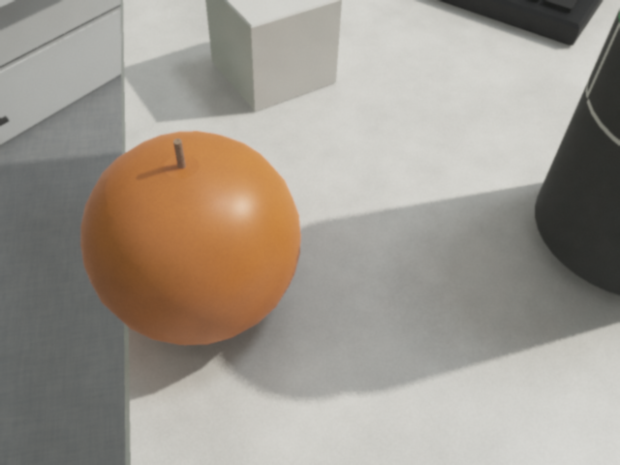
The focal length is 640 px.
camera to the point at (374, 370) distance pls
229 mm.
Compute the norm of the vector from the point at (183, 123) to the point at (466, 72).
154 mm.
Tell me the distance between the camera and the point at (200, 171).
195 mm.
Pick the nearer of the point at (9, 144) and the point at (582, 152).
The point at (582, 152).
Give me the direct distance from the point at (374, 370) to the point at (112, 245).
102 mm.
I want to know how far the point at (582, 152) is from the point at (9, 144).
1162 mm.
